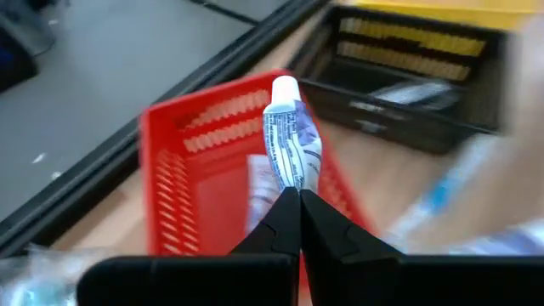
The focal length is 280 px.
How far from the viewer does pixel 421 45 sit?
0.253m

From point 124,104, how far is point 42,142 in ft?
1.379

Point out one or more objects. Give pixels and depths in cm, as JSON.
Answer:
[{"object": "small white tube", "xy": [290, 139], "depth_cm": 13.2}, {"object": "red basket", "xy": [184, 135], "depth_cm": 21.9}]

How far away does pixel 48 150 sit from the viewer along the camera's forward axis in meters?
1.325

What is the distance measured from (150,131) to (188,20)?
2.087 m

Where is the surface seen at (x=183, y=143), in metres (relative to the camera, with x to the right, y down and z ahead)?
(-0.074, -0.010, 0.223)

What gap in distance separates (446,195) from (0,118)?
6.805ft

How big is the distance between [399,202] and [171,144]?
0.177m

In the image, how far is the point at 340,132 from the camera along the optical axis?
0.242 meters

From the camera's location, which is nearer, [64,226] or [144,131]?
[144,131]

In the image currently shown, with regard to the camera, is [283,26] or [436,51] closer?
[436,51]

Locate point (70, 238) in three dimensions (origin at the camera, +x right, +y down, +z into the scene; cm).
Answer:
(-15.6, 6.3, 20.8)

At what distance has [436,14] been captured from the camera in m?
0.242

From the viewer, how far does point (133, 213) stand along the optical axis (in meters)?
0.215

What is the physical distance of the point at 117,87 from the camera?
1577mm

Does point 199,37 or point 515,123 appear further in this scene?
point 199,37

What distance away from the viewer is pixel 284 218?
79 mm

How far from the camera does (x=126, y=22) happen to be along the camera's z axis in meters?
2.006
